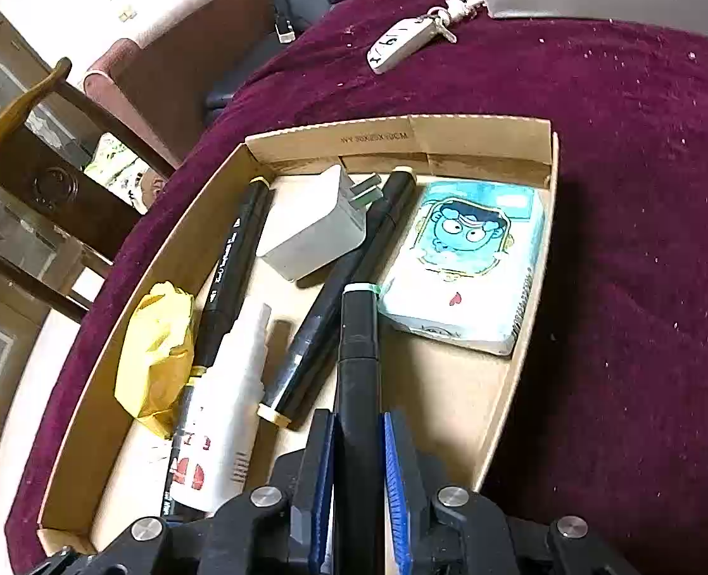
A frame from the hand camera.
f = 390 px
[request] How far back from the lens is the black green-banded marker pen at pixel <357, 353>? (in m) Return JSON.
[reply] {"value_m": 0.136}
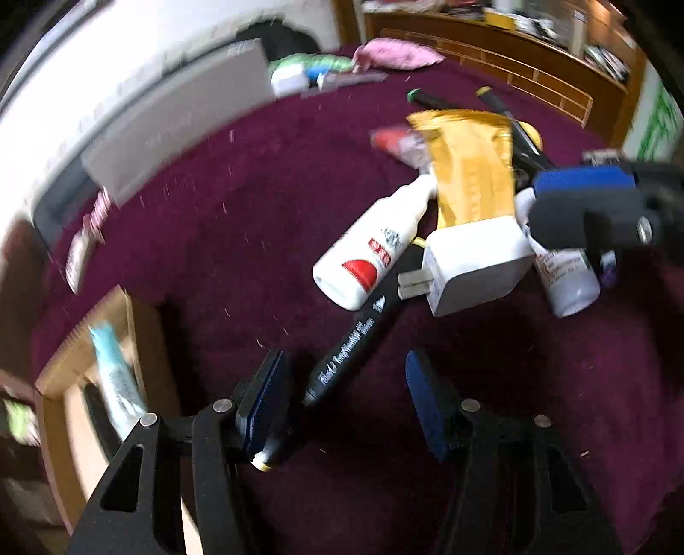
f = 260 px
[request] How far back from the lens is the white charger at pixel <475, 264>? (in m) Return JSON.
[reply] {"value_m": 0.092}
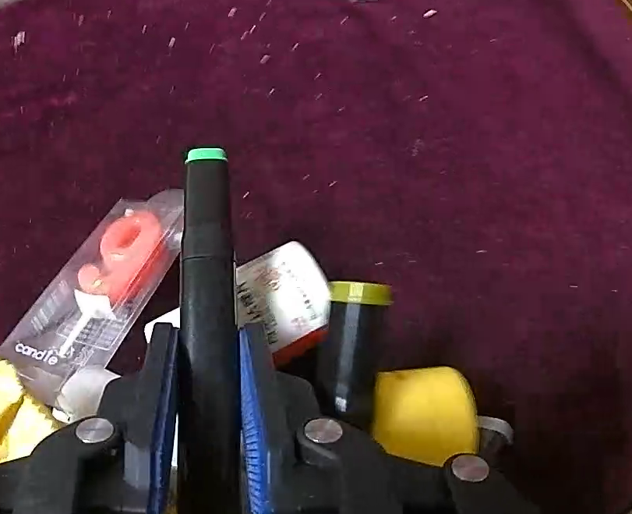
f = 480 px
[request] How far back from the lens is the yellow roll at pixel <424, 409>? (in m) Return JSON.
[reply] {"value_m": 0.123}
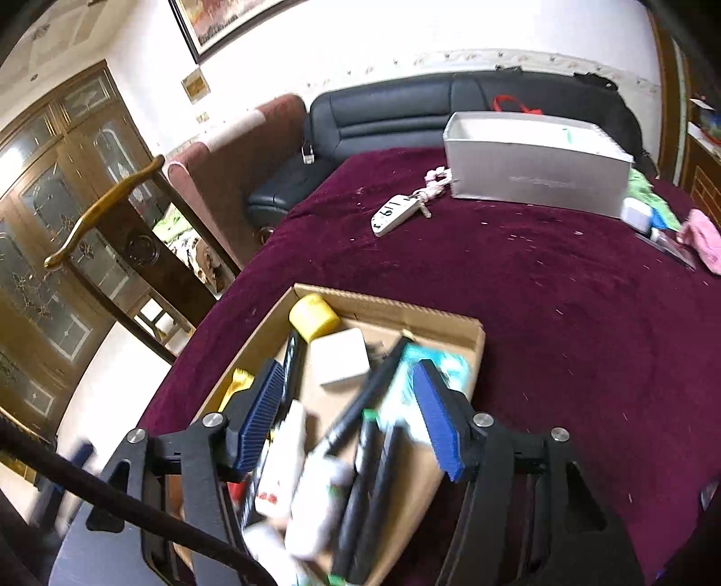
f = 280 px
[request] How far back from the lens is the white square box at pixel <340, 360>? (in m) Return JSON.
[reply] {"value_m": 0.220}
